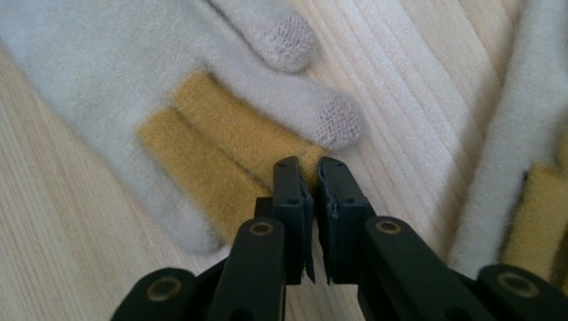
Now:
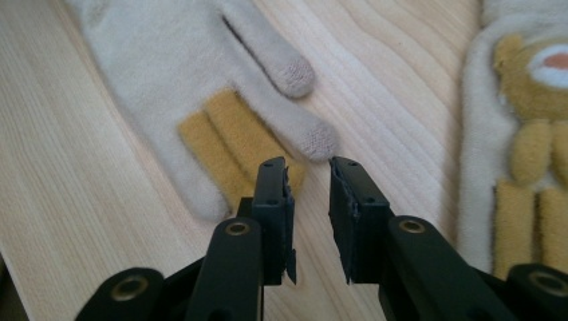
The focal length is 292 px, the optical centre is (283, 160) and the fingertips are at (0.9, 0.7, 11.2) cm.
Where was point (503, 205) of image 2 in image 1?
[532, 198]
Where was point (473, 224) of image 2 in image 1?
[484, 217]
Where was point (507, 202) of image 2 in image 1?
[539, 196]
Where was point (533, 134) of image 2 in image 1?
out of view
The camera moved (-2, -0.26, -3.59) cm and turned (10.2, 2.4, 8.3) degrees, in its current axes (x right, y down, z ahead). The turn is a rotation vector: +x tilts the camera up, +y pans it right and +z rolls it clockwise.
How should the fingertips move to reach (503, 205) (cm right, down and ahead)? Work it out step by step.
Match in image 1: (532, 198)
Lens distortion: small
With the camera's turn undone = (532, 198) rotated by (-10.2, -2.4, -8.3) degrees = (525, 214)
Disparity in x = 525 - 503 = 22 px
Pixels from centre = 525 - 283 = 242 px
Depth = (focal length * move right - pixels from centre * move ahead) / disparity = (292 * (-2) - 242 * (-3.59)) / 22 = (-584 - (-868.78)) / 22 = 284.78 / 22 = 12.9 cm
Right of the camera = (x - centre x) * depth / focal length = (503 - 283) * 12.9 / 292 = 9.7 cm
Down from the camera = (y - centre y) * depth / focal length = (205 - 160) * 12.9 / 292 = 2.0 cm
From the fingertips = (right, down, depth) - fingertips = (9.7, 2.0, 12.9) - (0.9, 0.7, 11.2) = (8.8, 1.3, 1.7) cm
Between the fingers? no
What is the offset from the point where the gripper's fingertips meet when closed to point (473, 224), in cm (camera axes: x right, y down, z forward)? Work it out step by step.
Match in image 1: (484, 217)
Lens distortion: small
With the camera's turn undone = (484, 217) rotated by (-10.2, -2.4, -8.3) degrees = (484, 241)
Disparity in y = 241 - 224 = 17 px
Pixels from centre = 241 - 160 = 81 px
Depth = (focal length * move down - pixels from centre * move ahead) / disparity = (292 * (-0.26) - 81 * (-3.59)) / 17 = (-75.92 - (-290.79)) / 17 = 214.87 / 17 = 12.6 cm
Right of the camera = (x - centre x) * depth / focal length = (473 - 283) * 12.6 / 292 = 8.2 cm
Down from the camera = (y - centre y) * depth / focal length = (224 - 160) * 12.6 / 292 = 2.8 cm
From the fingertips = (right, down, depth) - fingertips = (8.2, 2.8, 12.6) - (0.9, 0.7, 11.2) = (7.3, 2.1, 1.4) cm
Between the fingers? no
